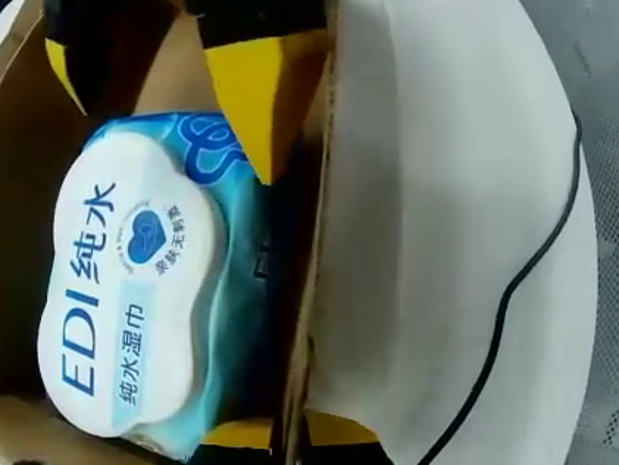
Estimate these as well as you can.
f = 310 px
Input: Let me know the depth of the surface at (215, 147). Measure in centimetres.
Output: The surface at (215, 147) sits about 9.8 cm away.
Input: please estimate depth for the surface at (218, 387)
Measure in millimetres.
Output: It's roughly 83 mm from the lens.
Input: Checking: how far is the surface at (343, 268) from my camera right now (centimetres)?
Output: Roughly 13.8 cm from the viewpoint.
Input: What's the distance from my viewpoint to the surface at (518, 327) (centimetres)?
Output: Looks like 12.5 cm.
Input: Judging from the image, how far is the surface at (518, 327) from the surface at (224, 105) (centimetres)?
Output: I get 15.6 cm.
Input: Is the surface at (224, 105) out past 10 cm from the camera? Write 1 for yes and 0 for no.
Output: 0
